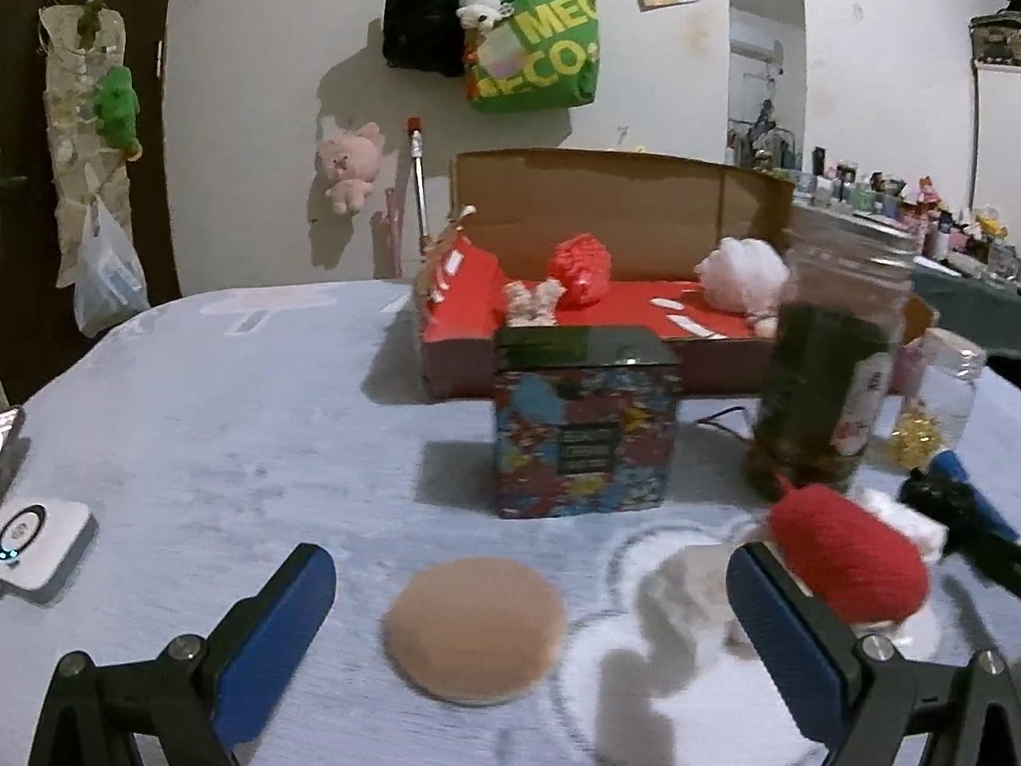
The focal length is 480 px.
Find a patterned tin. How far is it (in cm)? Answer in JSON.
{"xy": [583, 428], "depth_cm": 16.8}
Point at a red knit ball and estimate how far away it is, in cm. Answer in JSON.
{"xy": [580, 265], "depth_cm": 38.3}
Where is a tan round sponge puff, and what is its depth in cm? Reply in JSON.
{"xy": [473, 638], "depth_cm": 12.3}
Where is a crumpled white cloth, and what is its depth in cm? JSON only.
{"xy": [673, 589], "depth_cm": 13.7}
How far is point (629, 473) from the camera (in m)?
0.181
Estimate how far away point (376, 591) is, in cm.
14.9
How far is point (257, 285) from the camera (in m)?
1.280
